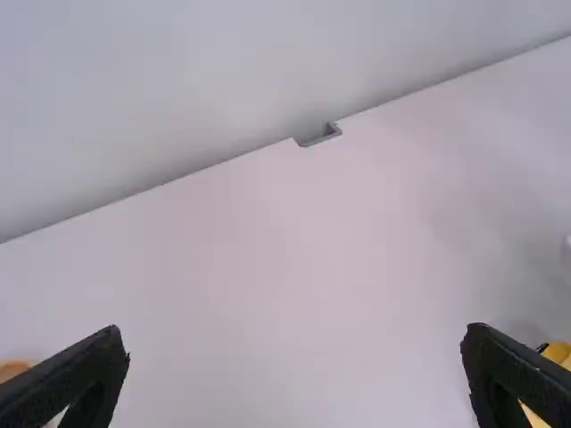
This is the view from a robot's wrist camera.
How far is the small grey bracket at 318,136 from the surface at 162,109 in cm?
21.7cm
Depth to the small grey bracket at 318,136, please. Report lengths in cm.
The small grey bracket at 318,136 sits about 51.2cm away.
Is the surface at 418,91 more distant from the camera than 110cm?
no
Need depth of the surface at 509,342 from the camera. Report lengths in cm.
That's 7.7cm.
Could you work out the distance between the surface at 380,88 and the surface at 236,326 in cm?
It's about 41.2cm.
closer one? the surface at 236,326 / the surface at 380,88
I'd say the surface at 236,326.
